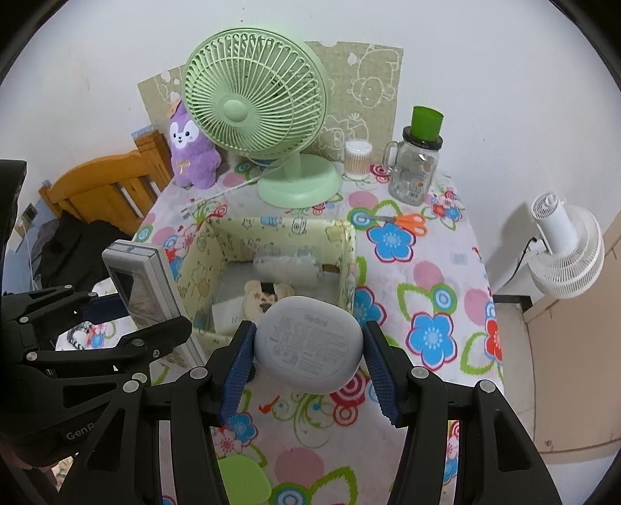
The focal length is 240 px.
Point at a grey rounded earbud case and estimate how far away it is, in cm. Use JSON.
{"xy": [308, 342], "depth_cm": 10.3}
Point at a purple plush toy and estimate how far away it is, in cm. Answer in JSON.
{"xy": [190, 152], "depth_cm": 42.0}
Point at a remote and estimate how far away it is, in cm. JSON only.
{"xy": [141, 288], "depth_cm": 11.4}
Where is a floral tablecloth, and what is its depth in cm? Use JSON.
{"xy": [422, 272], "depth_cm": 34.0}
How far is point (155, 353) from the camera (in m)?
0.101
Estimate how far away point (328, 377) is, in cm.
9.7
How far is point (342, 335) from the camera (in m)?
0.103
